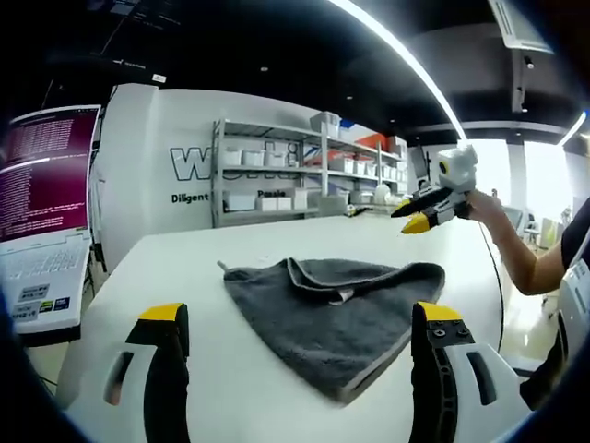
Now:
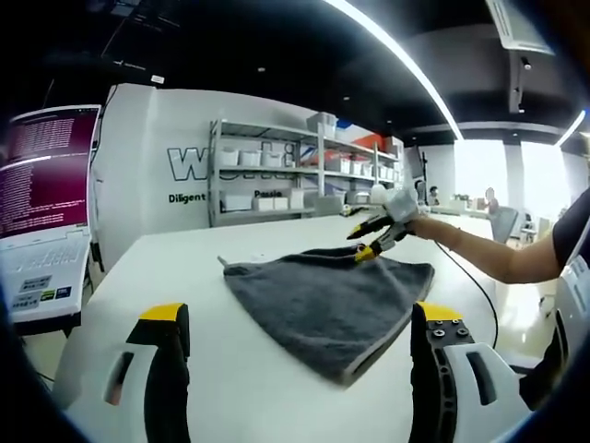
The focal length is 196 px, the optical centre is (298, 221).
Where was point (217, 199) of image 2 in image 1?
[220, 199]
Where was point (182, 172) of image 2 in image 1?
[186, 171]
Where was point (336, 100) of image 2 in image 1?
[339, 99]
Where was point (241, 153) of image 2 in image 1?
[244, 153]
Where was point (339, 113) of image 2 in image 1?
[342, 112]
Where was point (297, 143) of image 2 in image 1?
[300, 143]
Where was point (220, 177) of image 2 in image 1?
[223, 177]
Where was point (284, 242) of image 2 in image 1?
[287, 243]
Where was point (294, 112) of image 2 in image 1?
[297, 111]
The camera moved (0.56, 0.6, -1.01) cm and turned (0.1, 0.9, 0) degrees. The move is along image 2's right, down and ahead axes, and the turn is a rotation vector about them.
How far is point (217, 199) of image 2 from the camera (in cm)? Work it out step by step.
Same point in image 1: (220, 199)
Lens distortion: too large to triangulate
Depth ≈ 202.7 cm
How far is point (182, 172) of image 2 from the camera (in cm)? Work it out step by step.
Same point in image 1: (186, 171)
Lens distortion: too large to triangulate
Depth ≈ 225.2 cm
